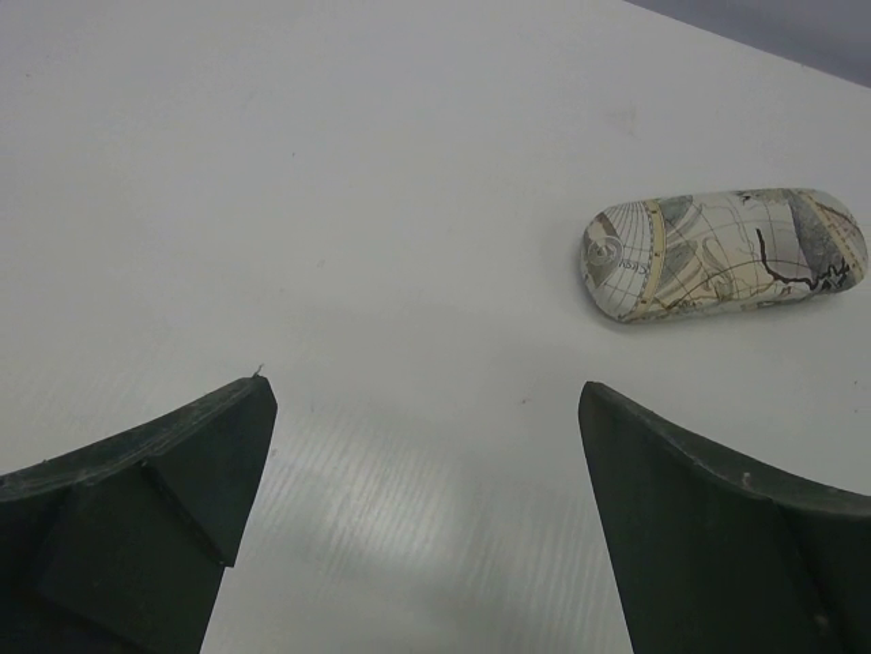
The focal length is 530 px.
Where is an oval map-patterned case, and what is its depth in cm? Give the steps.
Position in the image: (739, 251)
Edge pixels: (717, 193), (730, 311)
Size in pixels = sqrt((730 - 717)^2 + (311 - 193)^2) = 119 px
Physical size ≈ 6.1 cm
Distance from the camera = focal length * physical size / size in pixels = 530 * 6.1 / 119 = 27.2 cm
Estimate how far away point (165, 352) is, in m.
0.243
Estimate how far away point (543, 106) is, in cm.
33.2
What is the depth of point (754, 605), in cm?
6.5
